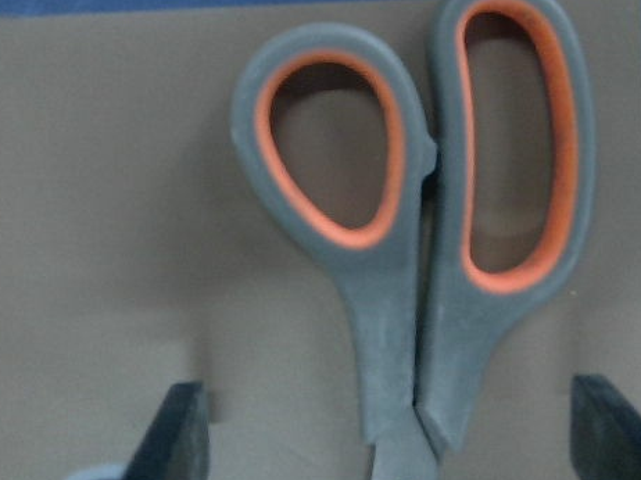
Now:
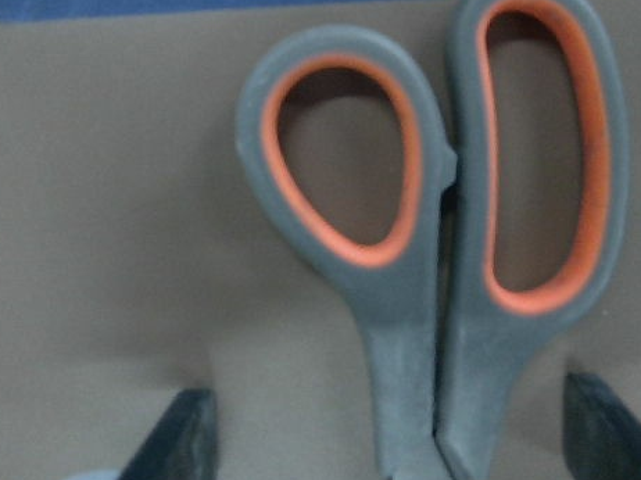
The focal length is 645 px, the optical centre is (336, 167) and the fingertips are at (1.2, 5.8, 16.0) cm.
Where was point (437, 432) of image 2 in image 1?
[416, 402]
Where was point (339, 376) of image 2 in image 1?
[326, 350]
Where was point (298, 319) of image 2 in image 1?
[288, 297]
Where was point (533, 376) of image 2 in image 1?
[506, 350]
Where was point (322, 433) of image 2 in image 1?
[310, 403]
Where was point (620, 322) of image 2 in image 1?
[587, 301]
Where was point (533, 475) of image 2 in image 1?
[506, 442]
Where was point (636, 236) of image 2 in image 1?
[602, 222]
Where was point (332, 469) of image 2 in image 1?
[319, 437]
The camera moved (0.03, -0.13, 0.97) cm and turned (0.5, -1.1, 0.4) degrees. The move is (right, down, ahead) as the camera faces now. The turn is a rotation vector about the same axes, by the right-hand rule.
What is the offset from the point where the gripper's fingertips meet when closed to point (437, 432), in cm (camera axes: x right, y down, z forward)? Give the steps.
Same point in image 1: (416, 402)
Lens distortion: small
Without the rotation = (416, 402) rotated by (-0.5, 1.1, -0.4) degrees = (431, 408)
Parallax in y = 408 − 432 = -24 px
Pixels from centre = 408 − 167 = 241 px
Depth = (focal length × move down − pixels from centre × move ahead) ÷ parallax = (645 × (-0.13) − 241 × 0.97) ÷ (-24) = (-83.85 − 233.77) ÷ (-24) = -317.62 ÷ (-24) = 13.2 cm
Right of the camera = (x − centre x) × depth ÷ focal length = (437 − 336) × 13.2 ÷ 645 = 2.1 cm
Down from the camera = (y − centre y) × depth ÷ focal length = (432 − 167) × 13.2 ÷ 645 = 5.4 cm
Offset = (right, down, depth) − fingertips = (2.1, 5.4, 13.2) − (1.2, 5.8, 16.0) = (0.9, -0.4, -2.8) cm
Is that point where the fingertips would close? maybe
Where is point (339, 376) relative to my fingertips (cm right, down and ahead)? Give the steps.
Same point in image 1: (326, 350)
Lens distortion: small
Without the rotation = (326, 350) rotated by (-0.5, 1.1, -0.4) degrees = (340, 356)
Parallax in y = 356 − 376 = -20 px
Pixels from centre = 356 − 167 = 189 px
Depth = (focal length × move down − pixels from centre × move ahead) ÷ parallax = (645 × (-0.13) − 189 × 0.97) ÷ (-20) = (-83.85 − 183.33) ÷ (-20) = -267.18 ÷ (-20) = 13.4 cm
Right of the camera = (x − centre x) × depth ÷ focal length = (339 − 336) × 13.4 ÷ 645 = 0.1 cm
Down from the camera = (y − centre y) × depth ÷ focal length = (376 − 167) × 13.4 ÷ 645 = 4.3 cm
Offset = (right, down, depth) − fingertips = (0.1, 4.3, 13.4) − (1.2, 5.8, 16.0) = (-1.1, -1.5, -2.6) cm
Is that point where the fingertips would close? maybe
